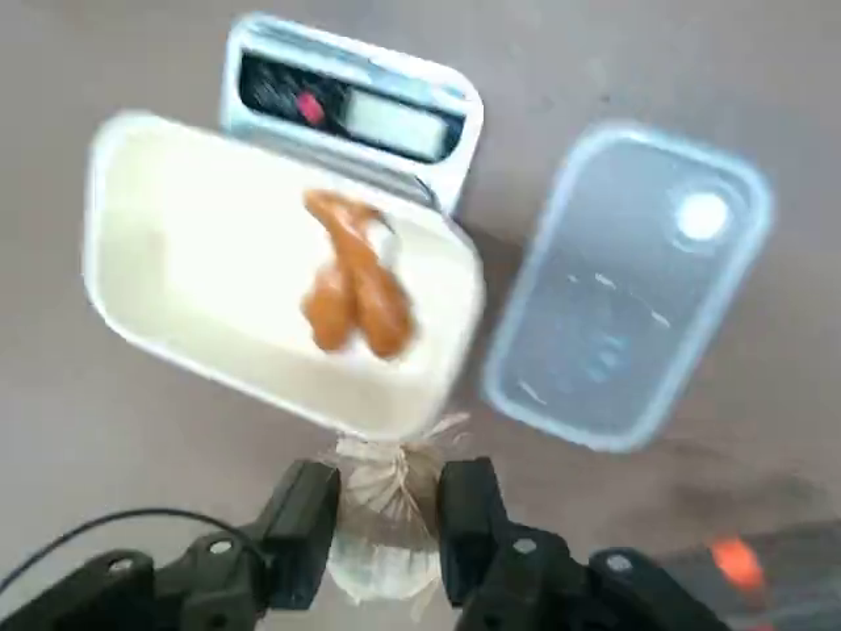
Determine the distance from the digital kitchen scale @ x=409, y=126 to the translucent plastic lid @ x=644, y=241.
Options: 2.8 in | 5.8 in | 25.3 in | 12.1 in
5.8 in
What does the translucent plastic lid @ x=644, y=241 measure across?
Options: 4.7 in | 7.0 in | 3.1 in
4.7 in
